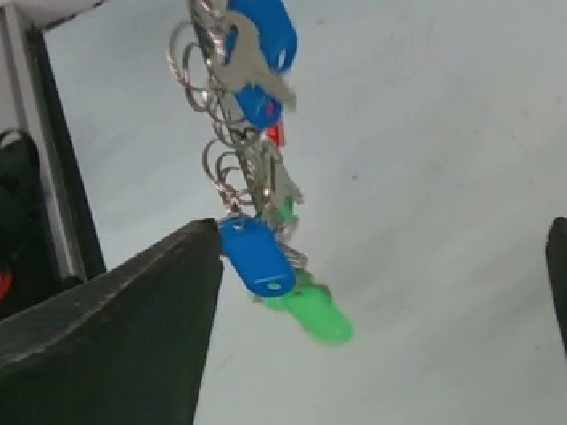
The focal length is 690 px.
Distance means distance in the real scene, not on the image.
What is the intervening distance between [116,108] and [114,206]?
105 millimetres

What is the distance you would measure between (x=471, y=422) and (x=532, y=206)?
148 millimetres

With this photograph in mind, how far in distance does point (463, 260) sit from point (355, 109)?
0.16 m

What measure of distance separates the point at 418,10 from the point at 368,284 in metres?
0.25

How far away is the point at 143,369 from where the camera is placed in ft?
0.35

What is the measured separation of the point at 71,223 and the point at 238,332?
18.3 cm

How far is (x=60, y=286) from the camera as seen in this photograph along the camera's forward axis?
1.778 ft

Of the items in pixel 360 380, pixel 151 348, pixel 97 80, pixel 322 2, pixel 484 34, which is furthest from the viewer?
pixel 97 80

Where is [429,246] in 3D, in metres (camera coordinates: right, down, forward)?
(0.099, 0.023, 0.461)

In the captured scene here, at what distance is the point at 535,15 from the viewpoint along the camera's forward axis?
531mm

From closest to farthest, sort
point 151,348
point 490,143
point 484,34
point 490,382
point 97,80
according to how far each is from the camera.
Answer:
point 151,348 → point 490,382 → point 490,143 → point 484,34 → point 97,80

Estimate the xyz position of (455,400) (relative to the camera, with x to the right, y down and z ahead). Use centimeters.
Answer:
(10.2, 11.1, 40.7)

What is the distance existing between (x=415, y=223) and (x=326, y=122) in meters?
0.12

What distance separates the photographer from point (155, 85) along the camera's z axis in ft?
2.07

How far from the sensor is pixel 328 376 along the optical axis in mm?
441

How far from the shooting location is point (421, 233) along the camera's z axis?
18.40 inches

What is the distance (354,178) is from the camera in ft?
1.67

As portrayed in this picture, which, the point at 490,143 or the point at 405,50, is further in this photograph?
the point at 405,50

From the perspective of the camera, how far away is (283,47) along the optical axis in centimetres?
22.4

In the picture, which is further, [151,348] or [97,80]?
[97,80]

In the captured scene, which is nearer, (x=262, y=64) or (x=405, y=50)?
(x=262, y=64)

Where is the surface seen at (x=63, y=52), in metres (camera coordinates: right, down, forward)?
(-0.211, -0.157, 0.697)

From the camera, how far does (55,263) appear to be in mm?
553
